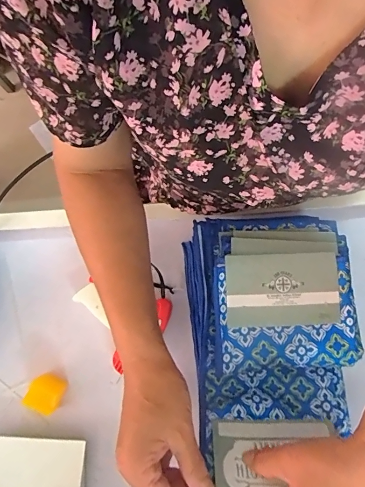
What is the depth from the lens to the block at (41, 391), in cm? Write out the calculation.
Edge pixels: (55, 373), (36, 412)
Real span parallel to the image plane ≈ 5.3 cm
Span in pixels = √((55 - 36)² + (412 - 373)²) = 43 px
Focal length ≈ 350 px
Depth = focal length · real span / span in pixels = 350 · 5.3 / 43 = 43.1 cm
